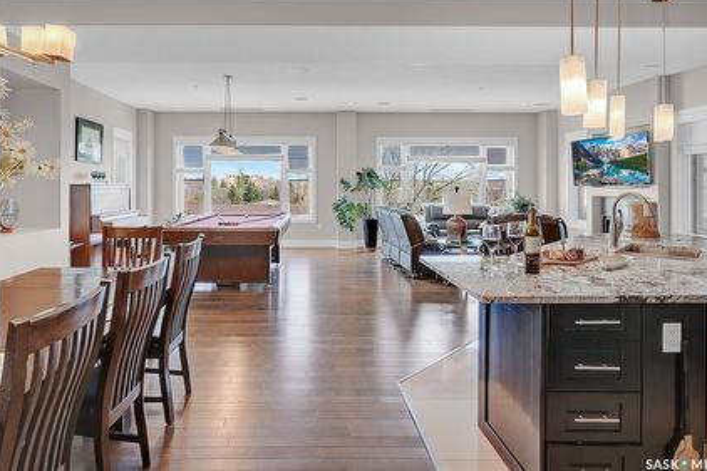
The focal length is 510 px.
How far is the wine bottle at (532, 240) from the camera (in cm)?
230.3
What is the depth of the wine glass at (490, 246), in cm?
245.7
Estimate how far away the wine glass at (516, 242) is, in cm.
244.3
